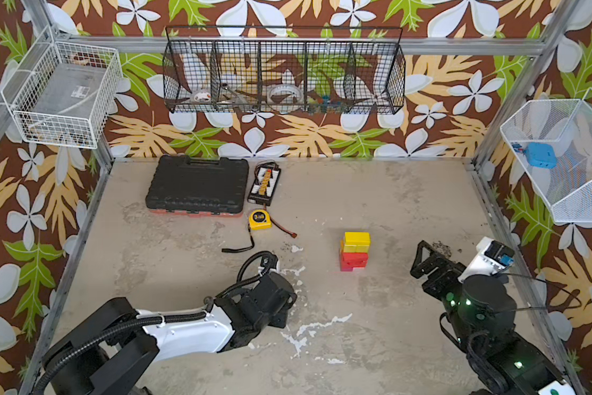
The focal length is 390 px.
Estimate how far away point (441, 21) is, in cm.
92.0
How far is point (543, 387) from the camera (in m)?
0.515
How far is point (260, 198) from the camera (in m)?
1.120
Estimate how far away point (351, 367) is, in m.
0.841
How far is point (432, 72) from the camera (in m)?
1.026
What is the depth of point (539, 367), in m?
0.535
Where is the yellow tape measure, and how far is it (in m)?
(260, 219), 1.061 m
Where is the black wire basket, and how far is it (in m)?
(260, 68), 0.986 m
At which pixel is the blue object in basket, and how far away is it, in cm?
(539, 153), 87.8 cm
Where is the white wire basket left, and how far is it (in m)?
(62, 93), 0.869 m
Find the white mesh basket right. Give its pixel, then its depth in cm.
(588, 164), 83.0 cm
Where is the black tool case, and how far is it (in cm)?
(186, 185), 110.5 cm
